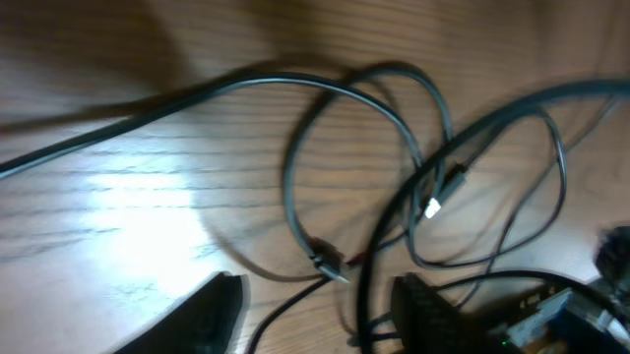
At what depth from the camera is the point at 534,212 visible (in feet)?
1.089

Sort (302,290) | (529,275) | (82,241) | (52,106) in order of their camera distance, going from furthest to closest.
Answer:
(529,275)
(302,290)
(82,241)
(52,106)

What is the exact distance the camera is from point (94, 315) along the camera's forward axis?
0.149 metres

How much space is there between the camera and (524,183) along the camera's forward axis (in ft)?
0.954

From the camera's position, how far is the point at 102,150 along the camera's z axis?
119mm

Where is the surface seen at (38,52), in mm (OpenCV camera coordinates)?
(-86, -39, 98)

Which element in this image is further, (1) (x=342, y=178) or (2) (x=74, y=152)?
(1) (x=342, y=178)

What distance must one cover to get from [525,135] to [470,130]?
0.072 meters

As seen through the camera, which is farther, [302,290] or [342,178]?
[302,290]

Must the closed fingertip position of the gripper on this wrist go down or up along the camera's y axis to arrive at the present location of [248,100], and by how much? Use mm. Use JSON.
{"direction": "up", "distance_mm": 66}

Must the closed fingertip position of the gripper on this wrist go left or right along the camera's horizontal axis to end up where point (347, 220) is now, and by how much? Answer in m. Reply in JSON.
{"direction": "right", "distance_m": 0.020}

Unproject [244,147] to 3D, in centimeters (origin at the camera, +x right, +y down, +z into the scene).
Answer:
(-3.3, -1.3, 14.6)

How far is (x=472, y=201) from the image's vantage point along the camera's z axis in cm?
26.2

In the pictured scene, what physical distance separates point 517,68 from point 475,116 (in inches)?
1.64

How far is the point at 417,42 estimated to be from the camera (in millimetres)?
164

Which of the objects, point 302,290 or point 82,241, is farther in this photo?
point 302,290

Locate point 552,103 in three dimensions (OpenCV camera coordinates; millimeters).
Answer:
(187, -59, 252)

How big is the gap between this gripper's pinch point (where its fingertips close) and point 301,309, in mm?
139

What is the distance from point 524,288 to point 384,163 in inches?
14.90

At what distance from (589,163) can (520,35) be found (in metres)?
0.233

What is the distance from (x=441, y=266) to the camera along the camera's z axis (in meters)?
0.289

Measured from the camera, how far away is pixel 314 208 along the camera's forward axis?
183 mm

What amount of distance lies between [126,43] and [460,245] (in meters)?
0.285

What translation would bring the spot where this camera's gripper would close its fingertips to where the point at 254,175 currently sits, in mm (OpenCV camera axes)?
(-29, -35, 60)

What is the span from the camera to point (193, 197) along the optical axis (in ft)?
0.476

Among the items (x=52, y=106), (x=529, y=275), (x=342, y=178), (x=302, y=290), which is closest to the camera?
(x=52, y=106)

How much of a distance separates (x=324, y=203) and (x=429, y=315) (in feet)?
0.381
